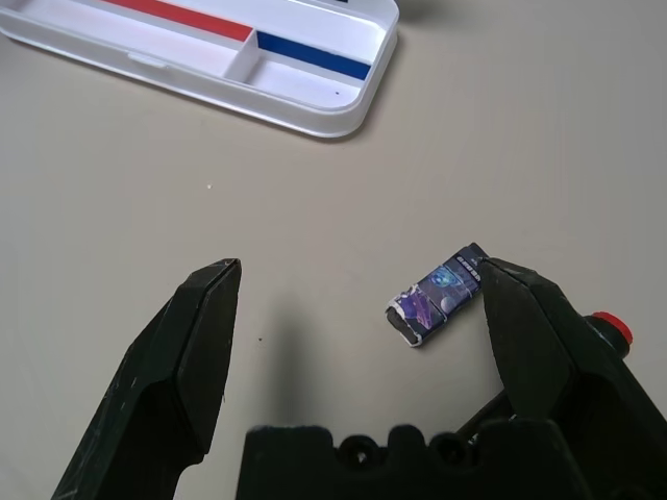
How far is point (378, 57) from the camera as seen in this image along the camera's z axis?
19.2 centimetres

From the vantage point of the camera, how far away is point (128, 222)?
16.7 centimetres

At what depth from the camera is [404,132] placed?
0.191 metres

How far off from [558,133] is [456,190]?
6.1 cm

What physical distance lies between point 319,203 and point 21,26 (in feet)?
0.575

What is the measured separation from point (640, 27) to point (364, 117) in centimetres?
16.4

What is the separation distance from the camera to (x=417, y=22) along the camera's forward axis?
0.718ft

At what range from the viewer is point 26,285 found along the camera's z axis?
0.513 feet

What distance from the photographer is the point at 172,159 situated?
0.591 feet

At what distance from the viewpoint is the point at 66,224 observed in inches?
6.54

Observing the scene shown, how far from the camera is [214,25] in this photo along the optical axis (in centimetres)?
20.9

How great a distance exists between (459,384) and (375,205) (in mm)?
77

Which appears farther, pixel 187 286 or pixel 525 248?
pixel 525 248

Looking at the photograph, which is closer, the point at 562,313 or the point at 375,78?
the point at 562,313

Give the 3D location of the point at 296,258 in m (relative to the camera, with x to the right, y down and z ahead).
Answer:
(-0.012, 0.004, 0.164)

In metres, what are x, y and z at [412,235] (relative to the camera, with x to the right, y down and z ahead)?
(0.035, -0.005, 0.170)

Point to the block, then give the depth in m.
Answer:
(438, 295), 0.147 m

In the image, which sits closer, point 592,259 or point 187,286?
point 187,286
